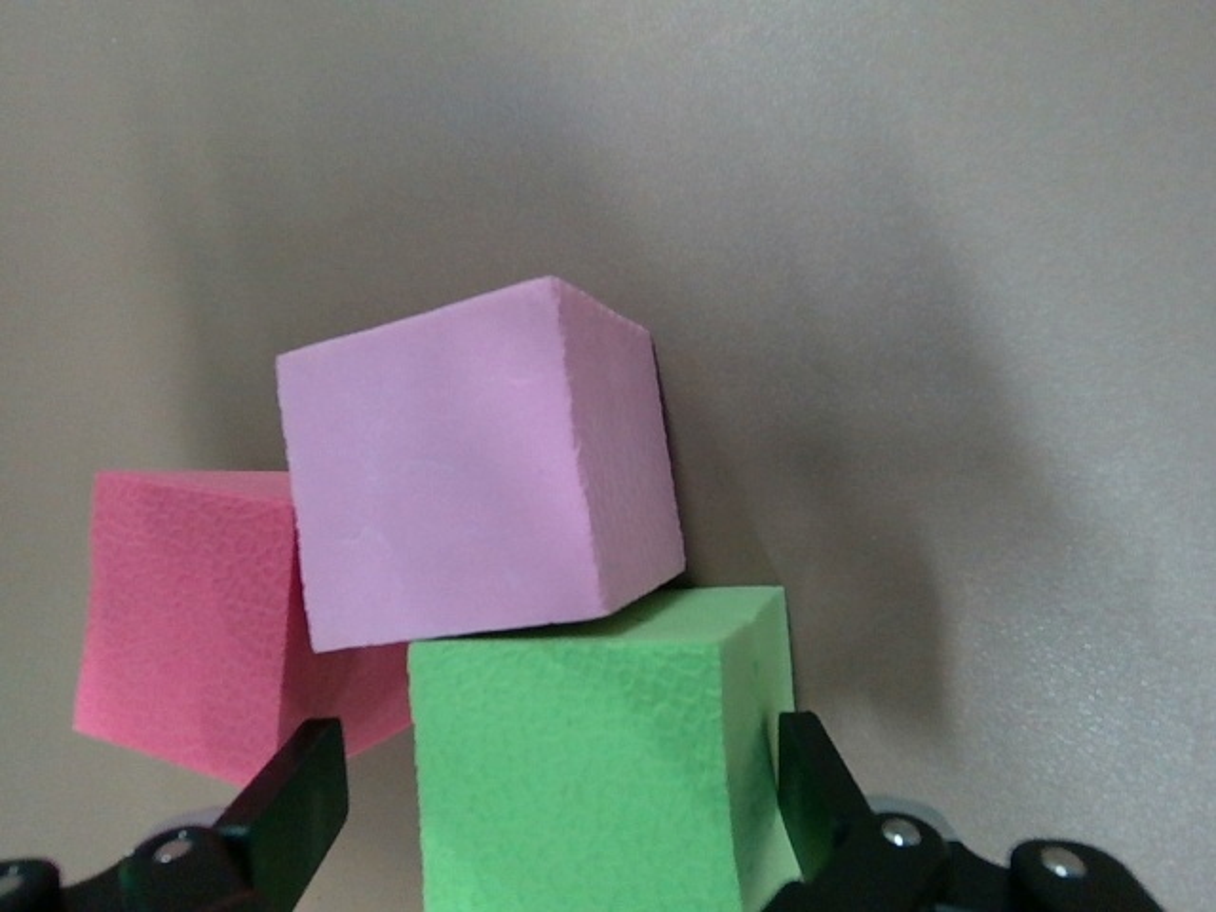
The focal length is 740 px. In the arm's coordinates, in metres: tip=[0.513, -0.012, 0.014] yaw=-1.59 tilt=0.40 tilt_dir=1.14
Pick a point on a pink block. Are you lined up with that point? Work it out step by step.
Pink block: at (479, 464)
Where the gripper would land: (563, 726)
Gap right in the image ≈ 0.005 m, after correcting for the viewing angle (in raw pixels, the point is left of the landing spot)
Gap up in the image ≈ 0.057 m
Image right, in the arm's axes = (cos(yaw), sin(yaw)) = (cos(-1.59), sin(-1.59)) = (-0.019, -1.000)
Image up, in the arm's axes = (-sin(yaw), cos(yaw)) = (1.000, -0.019)
Move = gap right · image right + gap up · image up = 0.005 · (-0.019, -1.000) + 0.057 · (1.000, -0.019) = (0.057, -0.006) m
Goal = tip + move = (0.513, -0.012) + (0.057, -0.006) = (0.570, -0.018) m
Length of the move = √(0.057² + (-0.006)²) = 0.057 m
Lined up (within 0.02 m)? 0.057 ≥ 0.02, so no
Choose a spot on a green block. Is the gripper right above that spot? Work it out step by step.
Green block: at (597, 755)
Where the gripper would land: (563, 726)
Gap right in the image ≈ 0.024 m
Gap up in the image ≈ 0.009 m, after correcting for the viewing angle (in raw pixels, the point is below the landing spot)
Image right, in the arm's axes = (cos(yaw), sin(yaw)) = (cos(-1.59), sin(-1.59)) = (-0.019, -1.000)
Image up, in the arm's axes = (-sin(yaw), cos(yaw)) = (1.000, -0.019)
Move = gap right · image right + gap up · image up = 0.024 · (-0.019, -1.000) + 0.009 · (1.000, -0.019) = (0.009, -0.024) m
Goal = tip + move = (0.513, -0.012) + (0.009, -0.024) = (0.522, -0.036) m
Length of the move = √(0.009² + (-0.024)²) = 0.026 m
Lined up (within 0.02 m)? 0.026 ≥ 0.02, so no
